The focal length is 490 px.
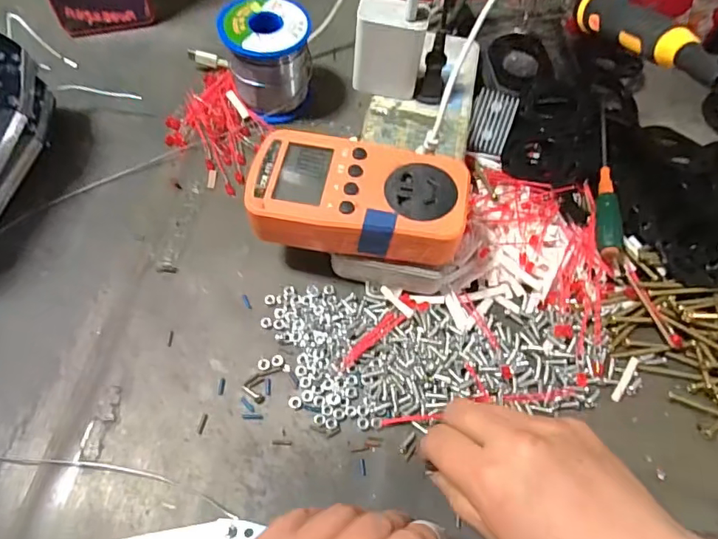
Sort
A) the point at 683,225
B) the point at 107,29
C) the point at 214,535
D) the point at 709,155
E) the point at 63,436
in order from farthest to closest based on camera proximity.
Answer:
the point at 107,29, the point at 709,155, the point at 683,225, the point at 63,436, the point at 214,535

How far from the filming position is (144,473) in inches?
10.38

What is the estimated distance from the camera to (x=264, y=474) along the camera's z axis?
269 mm

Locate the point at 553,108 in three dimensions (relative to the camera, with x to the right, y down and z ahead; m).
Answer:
(0.154, -0.126, 0.403)

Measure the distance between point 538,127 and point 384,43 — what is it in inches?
5.42

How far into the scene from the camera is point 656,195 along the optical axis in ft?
1.153

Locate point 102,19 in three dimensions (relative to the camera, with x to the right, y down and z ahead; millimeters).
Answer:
(-218, -211, 433)

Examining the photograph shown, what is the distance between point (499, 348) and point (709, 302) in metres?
0.148

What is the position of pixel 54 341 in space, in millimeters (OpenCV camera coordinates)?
(-188, 45, 301)

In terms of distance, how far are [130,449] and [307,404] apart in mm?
102

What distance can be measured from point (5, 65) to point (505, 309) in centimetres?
36.2

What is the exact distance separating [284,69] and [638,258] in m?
0.291

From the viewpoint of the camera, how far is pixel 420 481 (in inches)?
10.74

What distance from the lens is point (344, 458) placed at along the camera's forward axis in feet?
0.904

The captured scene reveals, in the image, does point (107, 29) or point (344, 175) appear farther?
point (107, 29)

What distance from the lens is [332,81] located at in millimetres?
423

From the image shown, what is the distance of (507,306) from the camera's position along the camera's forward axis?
1.084 feet

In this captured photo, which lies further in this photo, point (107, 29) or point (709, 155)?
point (107, 29)

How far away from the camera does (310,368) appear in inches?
11.79

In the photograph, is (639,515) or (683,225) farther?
(683,225)

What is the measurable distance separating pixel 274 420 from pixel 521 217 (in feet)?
0.705

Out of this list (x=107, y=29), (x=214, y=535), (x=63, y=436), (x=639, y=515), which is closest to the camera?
(x=639, y=515)

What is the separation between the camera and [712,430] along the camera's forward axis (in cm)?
29.6
